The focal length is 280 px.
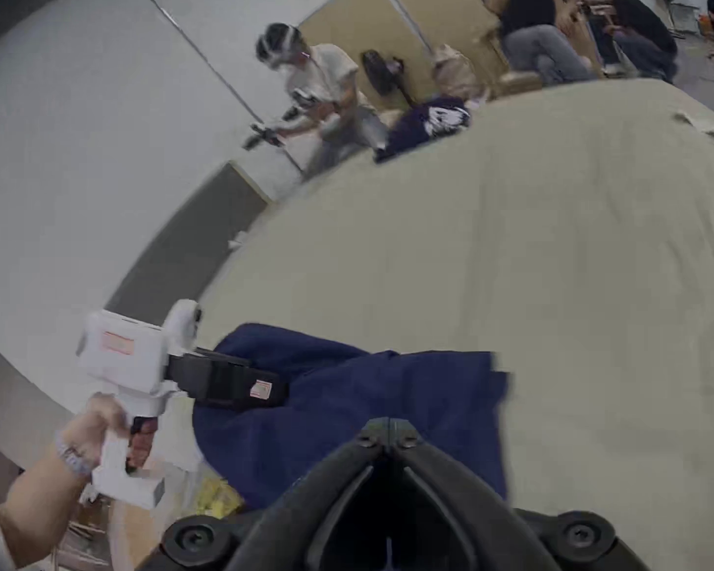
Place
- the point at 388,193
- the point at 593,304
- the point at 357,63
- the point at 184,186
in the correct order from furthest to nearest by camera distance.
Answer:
1. the point at 357,63
2. the point at 184,186
3. the point at 388,193
4. the point at 593,304

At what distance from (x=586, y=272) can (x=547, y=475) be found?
0.697 feet

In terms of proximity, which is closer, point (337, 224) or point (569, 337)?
point (569, 337)

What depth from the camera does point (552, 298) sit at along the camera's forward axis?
0.808 feet

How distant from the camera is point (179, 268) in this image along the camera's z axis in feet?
4.081

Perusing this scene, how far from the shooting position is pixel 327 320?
18.43 inches

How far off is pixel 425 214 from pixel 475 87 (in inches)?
58.21

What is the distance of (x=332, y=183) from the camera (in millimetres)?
1065

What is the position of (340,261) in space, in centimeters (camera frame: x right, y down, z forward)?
(-3.5, -4.9, 57.3)

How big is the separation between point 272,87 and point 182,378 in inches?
89.29

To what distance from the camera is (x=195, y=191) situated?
137.6 cm

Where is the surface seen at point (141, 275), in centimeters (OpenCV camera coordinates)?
(-103.6, -6.3, 109.1)

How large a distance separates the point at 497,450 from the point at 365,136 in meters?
1.384

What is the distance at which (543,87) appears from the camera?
838mm

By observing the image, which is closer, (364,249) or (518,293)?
(518,293)

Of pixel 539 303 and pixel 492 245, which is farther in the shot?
pixel 492 245

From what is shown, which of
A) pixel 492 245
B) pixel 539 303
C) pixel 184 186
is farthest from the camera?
pixel 184 186

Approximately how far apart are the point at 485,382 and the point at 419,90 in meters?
2.019

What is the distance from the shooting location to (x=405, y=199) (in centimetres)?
58.5

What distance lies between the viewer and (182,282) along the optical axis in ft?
4.087

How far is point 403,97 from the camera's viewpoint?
64.41 inches

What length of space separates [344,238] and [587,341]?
52.1 centimetres

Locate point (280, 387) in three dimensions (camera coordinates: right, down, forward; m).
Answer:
(-0.085, 0.109, 0.285)
